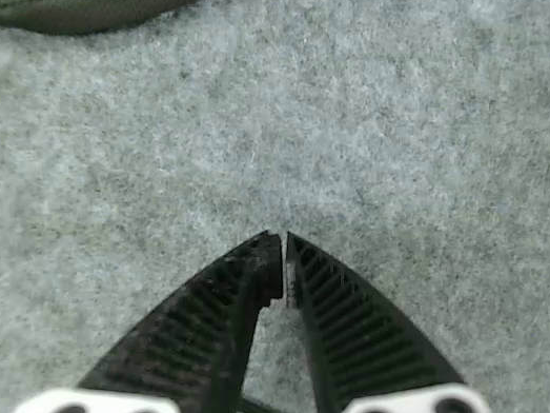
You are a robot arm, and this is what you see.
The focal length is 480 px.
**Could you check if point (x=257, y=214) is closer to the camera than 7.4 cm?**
nope

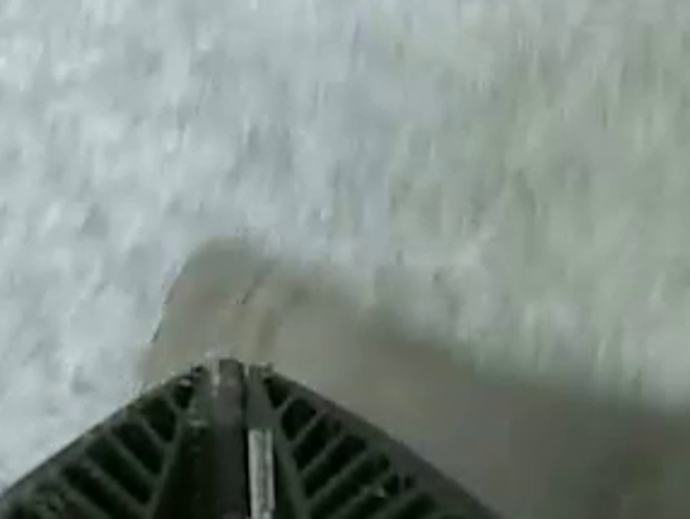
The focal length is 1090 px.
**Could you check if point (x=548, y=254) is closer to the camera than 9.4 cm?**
nope

